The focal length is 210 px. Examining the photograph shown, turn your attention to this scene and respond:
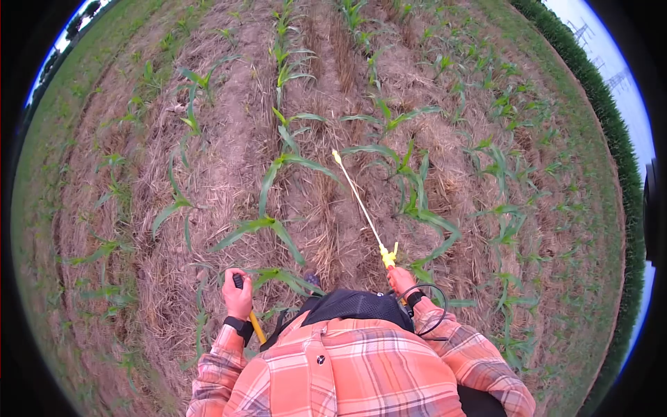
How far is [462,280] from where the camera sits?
1238 millimetres

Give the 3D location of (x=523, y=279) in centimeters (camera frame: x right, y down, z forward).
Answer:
(180.5, 62.9, 136.9)

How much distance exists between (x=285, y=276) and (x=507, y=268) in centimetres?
180.4

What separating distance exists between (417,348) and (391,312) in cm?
13.7

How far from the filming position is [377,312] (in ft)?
1.17

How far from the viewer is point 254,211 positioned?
1123mm

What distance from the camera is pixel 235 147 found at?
3.928 feet

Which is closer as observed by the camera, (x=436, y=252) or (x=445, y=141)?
(x=436, y=252)

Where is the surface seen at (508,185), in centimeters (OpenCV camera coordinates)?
(163.3, -26.6, 150.4)

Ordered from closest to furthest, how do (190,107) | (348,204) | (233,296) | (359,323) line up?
1. (359,323)
2. (233,296)
3. (190,107)
4. (348,204)

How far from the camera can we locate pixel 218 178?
113.1 cm

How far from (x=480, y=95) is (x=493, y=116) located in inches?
17.79

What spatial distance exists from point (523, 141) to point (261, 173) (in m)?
2.65

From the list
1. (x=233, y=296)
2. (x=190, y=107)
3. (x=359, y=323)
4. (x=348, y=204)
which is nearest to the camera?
(x=359, y=323)

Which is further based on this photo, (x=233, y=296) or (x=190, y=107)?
(x=190, y=107)

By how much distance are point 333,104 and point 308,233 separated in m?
0.96

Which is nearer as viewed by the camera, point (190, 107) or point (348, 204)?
point (190, 107)

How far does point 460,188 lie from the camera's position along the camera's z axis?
4.021ft

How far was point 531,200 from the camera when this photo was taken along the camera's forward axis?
1.43 m

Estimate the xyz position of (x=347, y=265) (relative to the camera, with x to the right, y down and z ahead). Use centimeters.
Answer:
(7.0, 30.2, 122.6)

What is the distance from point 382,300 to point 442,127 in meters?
1.63

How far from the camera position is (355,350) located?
0.721ft

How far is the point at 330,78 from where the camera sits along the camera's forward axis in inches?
59.19
